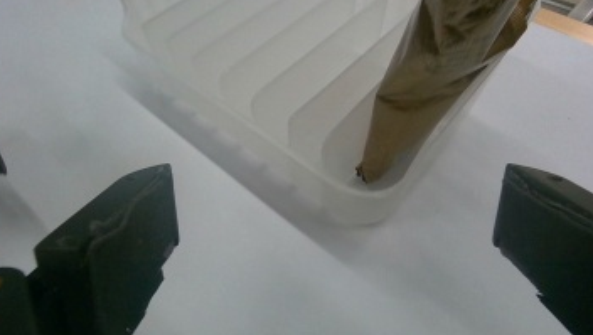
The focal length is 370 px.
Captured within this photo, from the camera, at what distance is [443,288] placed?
19.2 cm

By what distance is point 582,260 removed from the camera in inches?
2.64

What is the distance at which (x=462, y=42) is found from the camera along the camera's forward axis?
0.389 feet

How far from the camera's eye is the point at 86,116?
10.97 inches

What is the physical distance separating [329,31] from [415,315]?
0.189 meters

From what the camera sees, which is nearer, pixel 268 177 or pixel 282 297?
pixel 282 297

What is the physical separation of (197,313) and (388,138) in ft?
0.442

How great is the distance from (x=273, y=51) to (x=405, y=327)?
0.566ft

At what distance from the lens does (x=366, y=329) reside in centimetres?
18.3

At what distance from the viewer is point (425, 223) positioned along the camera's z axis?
213mm

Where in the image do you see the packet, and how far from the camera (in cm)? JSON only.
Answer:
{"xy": [443, 59], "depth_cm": 12.4}

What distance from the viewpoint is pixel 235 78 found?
0.685ft

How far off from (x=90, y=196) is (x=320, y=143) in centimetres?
15.8

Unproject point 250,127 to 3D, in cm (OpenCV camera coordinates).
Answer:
(-2.5, -2.2, 19.9)

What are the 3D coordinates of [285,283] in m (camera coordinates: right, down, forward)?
(-0.006, 0.063, 0.199)

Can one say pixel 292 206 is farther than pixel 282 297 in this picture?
Yes

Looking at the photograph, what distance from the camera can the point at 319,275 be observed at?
0.200m

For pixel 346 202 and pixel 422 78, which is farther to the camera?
pixel 346 202
